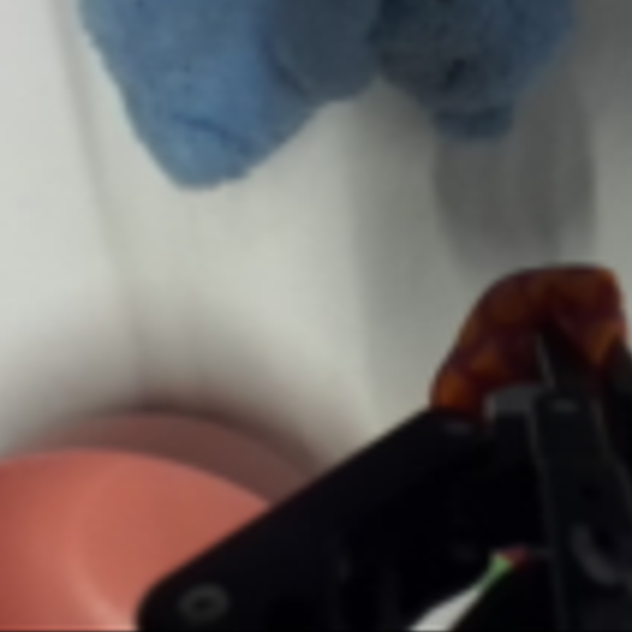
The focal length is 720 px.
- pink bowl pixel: <50, 539>
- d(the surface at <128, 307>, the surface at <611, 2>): 20.3 cm
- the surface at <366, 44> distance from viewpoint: 18.5 cm
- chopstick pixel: Not in view
